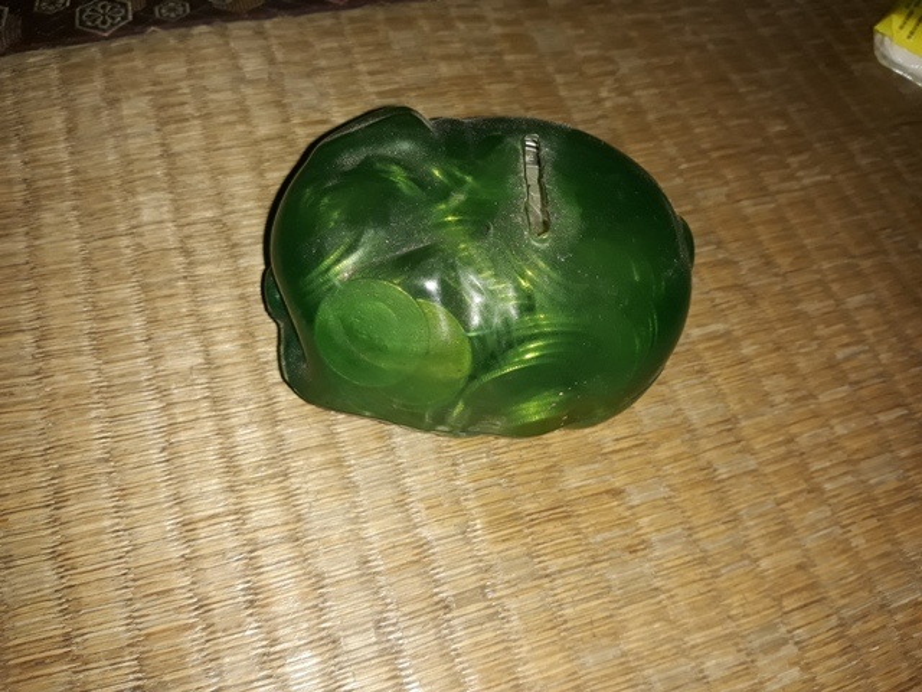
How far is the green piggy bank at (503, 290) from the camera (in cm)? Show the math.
Opposite edges: (263, 271), (692, 271)
Real size: about 11.8 cm
Size in the image = 692 - 263 = 429 px
Focal length: about 720 px
Depth = focal length * real size / size in the image = 720 * 11.8 / 429 = 19.8 cm
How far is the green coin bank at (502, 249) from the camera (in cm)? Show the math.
Opposite edges: (263, 271), (692, 271)
Real size: about 11.8 cm
Size in the image = 692 - 263 = 429 px
Depth = focal length * real size / size in the image = 720 * 11.8 / 429 = 19.8 cm
